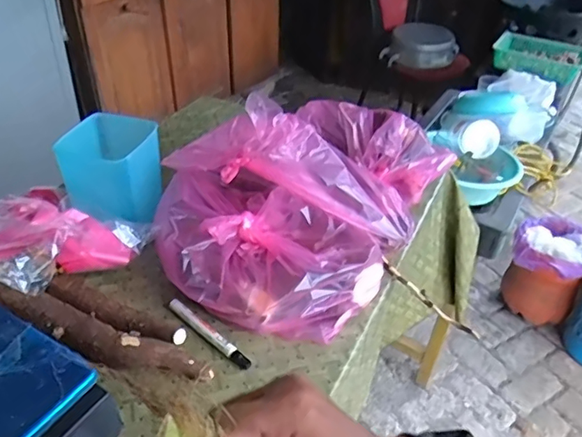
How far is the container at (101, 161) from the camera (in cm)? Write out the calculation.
Endpoints: (105, 112), (105, 220)
Real size ≈ 16.2 cm
Size in the image = 220 − 112 = 108 px
Focal length ≈ 530 px
Distance = focal length × real size / size in the image = 530 × 16.2 / 108 = 79.5 cm
